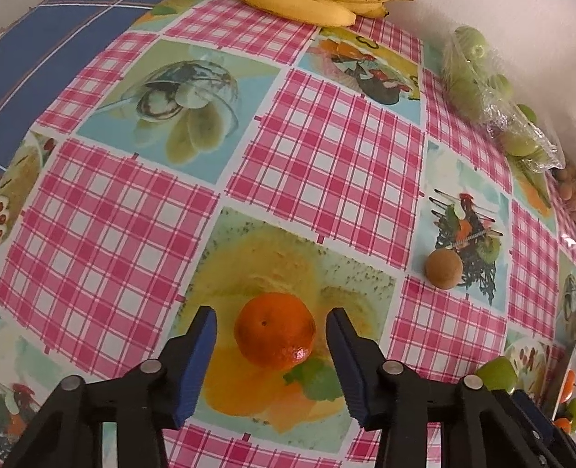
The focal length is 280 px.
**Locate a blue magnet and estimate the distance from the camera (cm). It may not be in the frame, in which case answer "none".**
none

